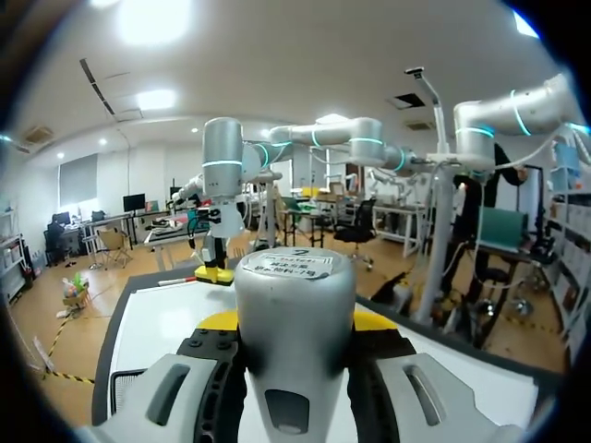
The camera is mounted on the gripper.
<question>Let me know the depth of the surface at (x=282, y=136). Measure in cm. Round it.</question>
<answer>79</answer>
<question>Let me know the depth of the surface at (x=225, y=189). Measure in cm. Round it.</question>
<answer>40</answer>
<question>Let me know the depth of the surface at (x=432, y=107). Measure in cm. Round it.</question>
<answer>237</answer>
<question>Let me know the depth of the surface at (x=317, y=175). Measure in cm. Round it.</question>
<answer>523</answer>
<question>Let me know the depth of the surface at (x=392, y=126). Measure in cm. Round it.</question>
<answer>378</answer>
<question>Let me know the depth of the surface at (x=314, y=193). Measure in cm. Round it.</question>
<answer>496</answer>
